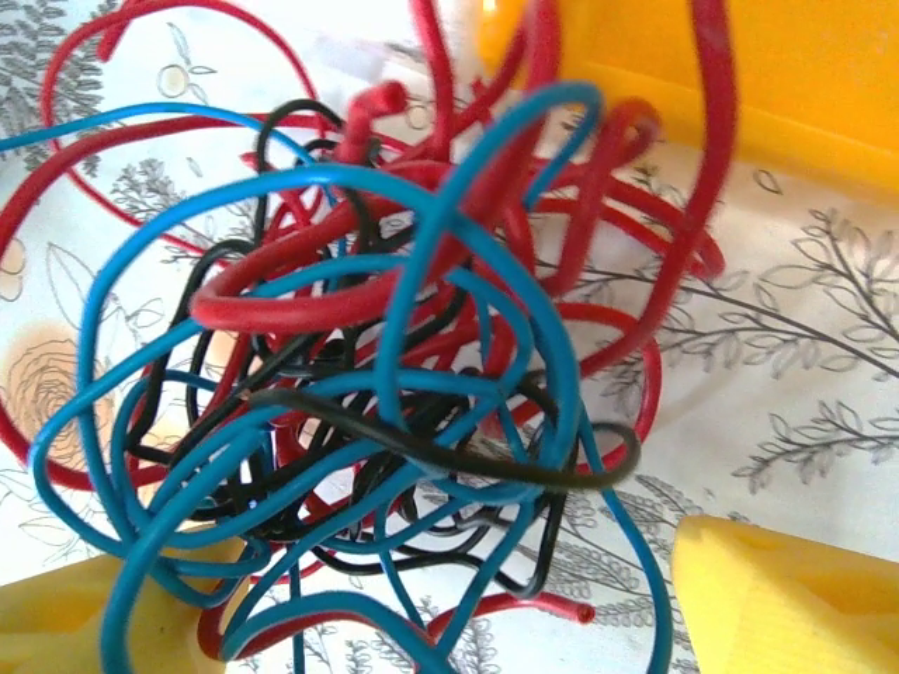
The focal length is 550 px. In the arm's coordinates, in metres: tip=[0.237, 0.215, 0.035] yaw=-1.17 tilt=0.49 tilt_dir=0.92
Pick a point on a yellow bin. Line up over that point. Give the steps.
Yellow bin: at (816, 59)
Going straight down, the gripper lands at: (479, 515)
Offset right in the picture: about 0.062 m
Offset up in the picture: about 0.083 m
Picture right, in the arm's axes = (cos(yaw), sin(yaw)) = (cos(-1.17), sin(-1.17)) = (0.390, -0.921)
Picture up, in the arm's axes = (-sin(yaw), cos(yaw)) = (0.921, 0.390)
Move = offset right * picture right + offset up * picture up = 0.062 * (0.390, -0.921) + 0.083 * (0.921, 0.390) = (0.101, -0.025) m
New position = tip + move = (0.237, 0.215) + (0.101, -0.025) = (0.338, 0.190) m
Distance to move = sqrt(0.101^2 + (-0.025)^2) = 0.104 m
Lined up already (within 0.02 m)? 0.104 >= 0.02, so no
